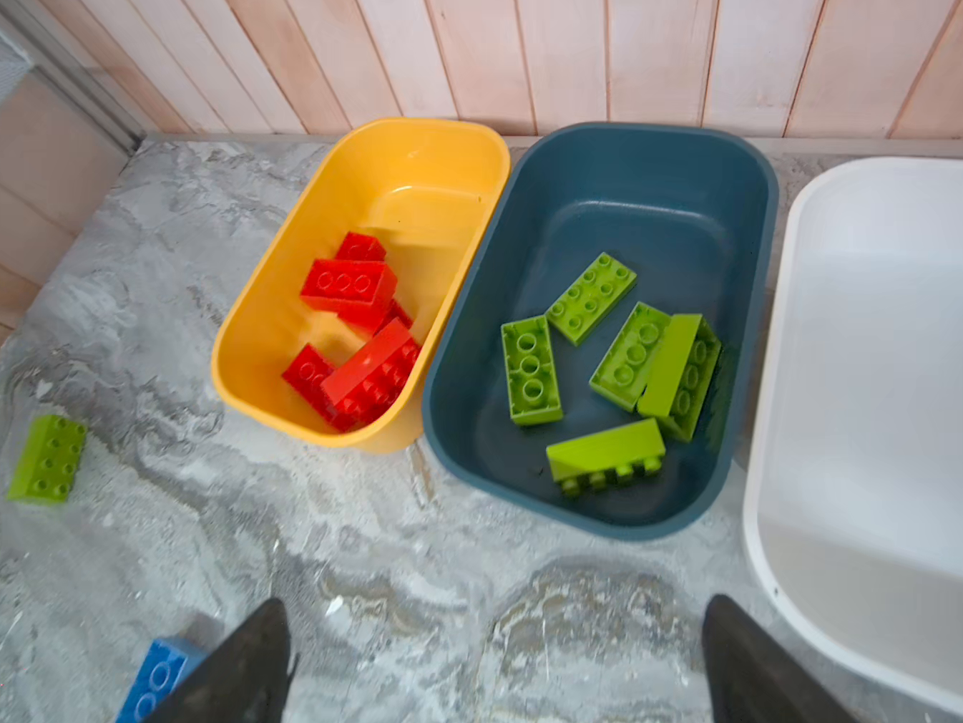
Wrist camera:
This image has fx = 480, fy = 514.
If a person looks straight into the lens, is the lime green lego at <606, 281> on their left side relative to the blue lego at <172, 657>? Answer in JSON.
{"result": "yes"}
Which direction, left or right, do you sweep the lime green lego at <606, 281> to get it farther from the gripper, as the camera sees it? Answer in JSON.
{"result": "right"}
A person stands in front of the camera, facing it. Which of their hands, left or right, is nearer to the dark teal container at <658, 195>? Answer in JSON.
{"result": "left"}
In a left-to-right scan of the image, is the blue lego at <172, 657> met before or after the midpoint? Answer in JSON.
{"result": "before"}
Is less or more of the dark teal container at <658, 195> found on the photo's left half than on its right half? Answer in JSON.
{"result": "less"}
